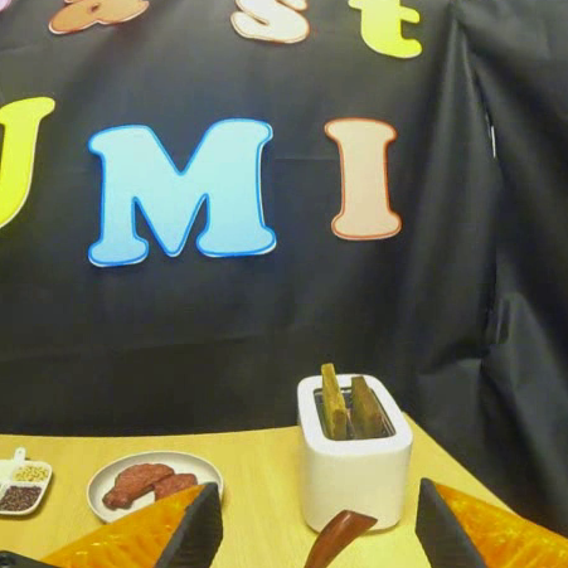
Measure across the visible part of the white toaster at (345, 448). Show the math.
True size ~ 11.7 cm
Edges: (302, 448), (411, 448)
Size in the image = 411 - 302 = 109 px
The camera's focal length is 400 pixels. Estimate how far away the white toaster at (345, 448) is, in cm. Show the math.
Depth = focal length * true size / size in the image = 400 * 11.7 / 109 = 42.9 cm
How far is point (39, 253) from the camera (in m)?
0.609
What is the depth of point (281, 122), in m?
0.726
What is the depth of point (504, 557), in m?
0.083
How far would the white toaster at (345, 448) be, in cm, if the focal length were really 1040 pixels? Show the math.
Depth = focal length * true size / size in the image = 1040 * 11.7 / 109 = 111.6 cm
